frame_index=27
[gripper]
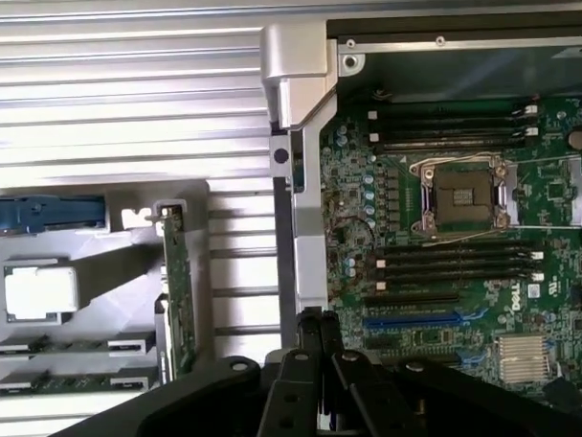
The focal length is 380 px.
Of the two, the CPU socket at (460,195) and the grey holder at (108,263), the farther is the CPU socket.
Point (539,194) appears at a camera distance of 36.1 centimetres.
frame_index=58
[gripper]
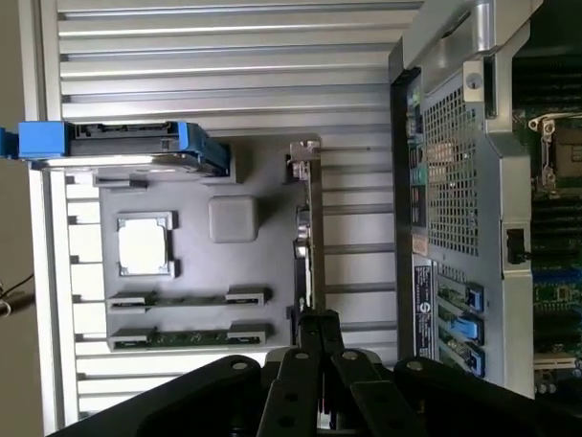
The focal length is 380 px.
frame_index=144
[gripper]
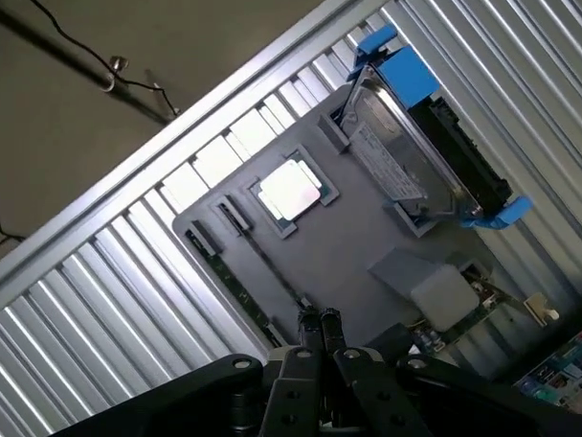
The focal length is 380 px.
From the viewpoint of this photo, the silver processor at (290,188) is 32.2 centimetres away.
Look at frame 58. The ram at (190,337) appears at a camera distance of 35.7 centimetres.
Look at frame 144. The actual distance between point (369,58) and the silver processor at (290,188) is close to 15.0 centimetres.
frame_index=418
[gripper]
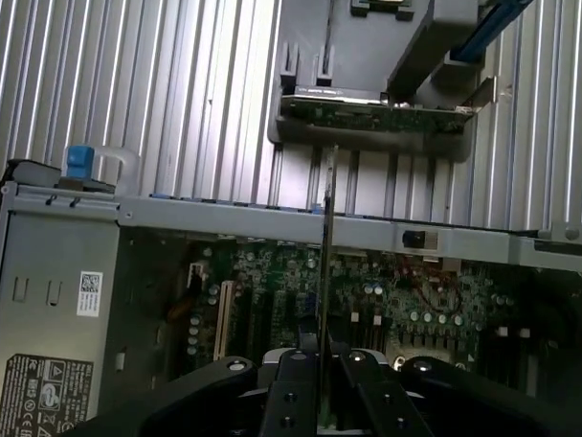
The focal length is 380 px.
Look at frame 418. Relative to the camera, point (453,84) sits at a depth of 38.3 centimetres.
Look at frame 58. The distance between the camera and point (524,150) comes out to 20.8 centimetres.
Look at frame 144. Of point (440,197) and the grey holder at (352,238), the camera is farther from the grey holder at (352,238).
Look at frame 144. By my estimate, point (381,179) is 29.7 centimetres from the camera.
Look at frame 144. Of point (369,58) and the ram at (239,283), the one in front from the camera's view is point (369,58).
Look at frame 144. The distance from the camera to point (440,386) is 9.4 centimetres.
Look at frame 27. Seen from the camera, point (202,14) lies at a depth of 36.9 centimetres.
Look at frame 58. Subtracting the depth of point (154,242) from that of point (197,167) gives -9.5 centimetres.
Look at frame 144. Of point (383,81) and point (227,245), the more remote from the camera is point (227,245).
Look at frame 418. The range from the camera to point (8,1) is 39.9 centimetres.
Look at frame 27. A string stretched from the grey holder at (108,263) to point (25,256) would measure 14.6 centimetres.
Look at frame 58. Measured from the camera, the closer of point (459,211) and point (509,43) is point (509,43).
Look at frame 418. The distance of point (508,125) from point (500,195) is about 7.5 centimetres.
